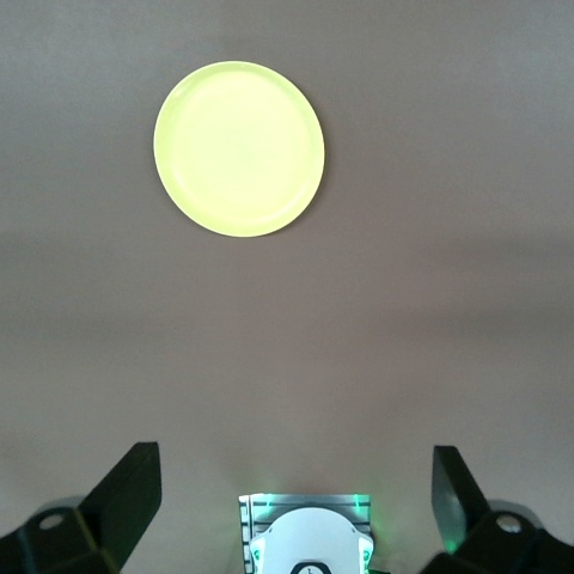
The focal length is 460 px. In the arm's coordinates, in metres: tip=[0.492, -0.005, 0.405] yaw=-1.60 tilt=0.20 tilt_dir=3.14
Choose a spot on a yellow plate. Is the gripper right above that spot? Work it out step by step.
Yellow plate: at (237, 136)
Where the gripper would land: (316, 234)
Gap right in the picture ≈ -0.085 m
Gap up in the picture ≈ 0.111 m
Picture right, in the arm's axes = (cos(yaw), sin(yaw)) = (cos(-1.60), sin(-1.60)) = (-0.029, -1.000)
Picture up, in the arm's axes = (-sin(yaw), cos(yaw)) = (1.000, -0.029)
Move = gap right · picture right + gap up · picture up = -0.085 · (-0.029, -1.000) + 0.111 · (1.000, -0.029) = (0.113, 0.082) m
Target = tip + move = (0.492, -0.005) + (0.113, 0.082) = (0.605, 0.077) m
Length of the move = √(0.113² + 0.082²) = 0.140 m
Lined up (within 0.02 m)? 0.140 ≥ 0.02, so no
